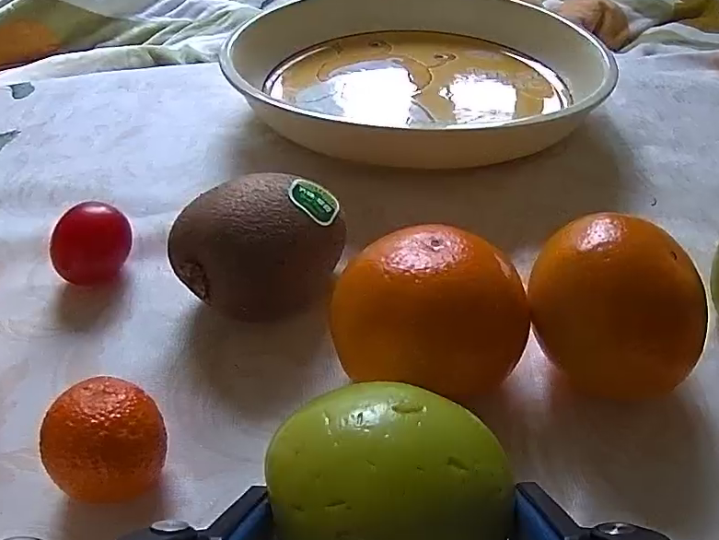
To stack the green apple at <388, 498> on top of the kiwi at <258, 244>, which way across the picture must the green apple at <388, 498> be moved, right or left? -> Left
If you numbered the green apple at <388, 498> and the kiwi at <258, 244> from right to left, which would get number 1: the green apple at <388, 498> or the kiwi at <258, 244>? -> The green apple
If someone said the kiwi at <258, 244> is farther from the camera than the green apple at <388, 498>, would they be right or wrong? -> Right
